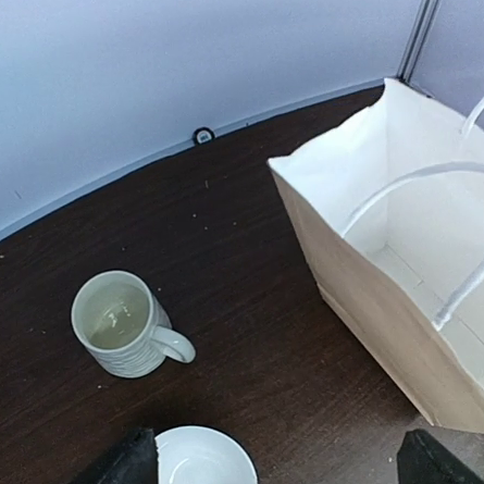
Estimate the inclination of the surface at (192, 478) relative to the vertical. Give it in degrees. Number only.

80

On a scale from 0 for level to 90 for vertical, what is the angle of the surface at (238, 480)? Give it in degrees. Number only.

61

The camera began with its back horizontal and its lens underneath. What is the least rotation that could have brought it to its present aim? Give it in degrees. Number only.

34

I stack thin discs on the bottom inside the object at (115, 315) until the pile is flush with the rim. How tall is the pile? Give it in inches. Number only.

2.9

